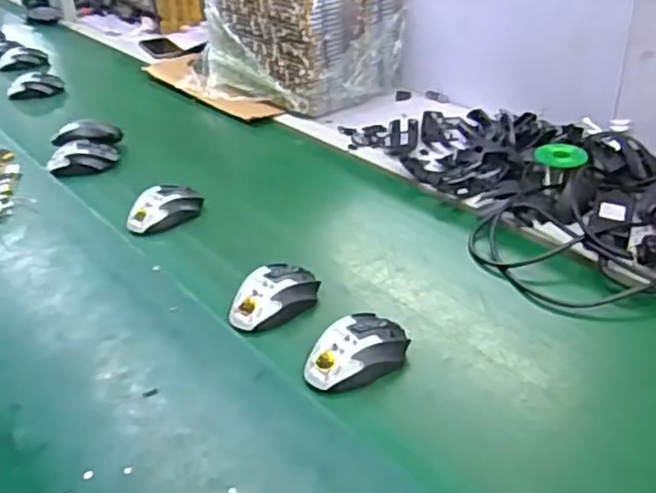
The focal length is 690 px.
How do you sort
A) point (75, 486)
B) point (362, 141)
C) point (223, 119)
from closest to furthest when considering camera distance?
point (75, 486) < point (362, 141) < point (223, 119)

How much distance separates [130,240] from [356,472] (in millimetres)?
488

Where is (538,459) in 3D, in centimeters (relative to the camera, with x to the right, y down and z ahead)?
(18.6, 18.8, 60.5)

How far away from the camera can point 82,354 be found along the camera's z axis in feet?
2.432

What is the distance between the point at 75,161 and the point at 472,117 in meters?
0.655

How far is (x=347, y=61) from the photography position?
4.038 feet

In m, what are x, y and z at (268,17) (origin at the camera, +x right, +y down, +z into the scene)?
(-0.104, -0.402, 1.203)

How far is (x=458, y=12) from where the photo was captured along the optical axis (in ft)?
4.031

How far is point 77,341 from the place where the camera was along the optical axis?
2.495 ft

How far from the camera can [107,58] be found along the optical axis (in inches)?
65.60

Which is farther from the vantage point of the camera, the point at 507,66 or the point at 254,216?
the point at 507,66

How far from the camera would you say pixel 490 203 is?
36.98 inches

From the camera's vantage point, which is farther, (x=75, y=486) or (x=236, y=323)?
(x=236, y=323)

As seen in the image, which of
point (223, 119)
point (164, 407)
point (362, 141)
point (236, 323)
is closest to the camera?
point (164, 407)

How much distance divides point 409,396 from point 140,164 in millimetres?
685

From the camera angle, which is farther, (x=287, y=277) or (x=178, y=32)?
(x=178, y=32)

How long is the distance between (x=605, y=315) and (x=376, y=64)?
697 millimetres

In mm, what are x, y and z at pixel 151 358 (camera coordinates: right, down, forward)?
(-187, 118, 727)

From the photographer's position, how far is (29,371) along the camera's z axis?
0.725 metres

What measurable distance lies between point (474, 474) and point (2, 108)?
1234mm

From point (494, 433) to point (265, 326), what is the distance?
270mm

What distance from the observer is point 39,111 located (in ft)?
4.607

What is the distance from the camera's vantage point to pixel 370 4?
121.8 centimetres
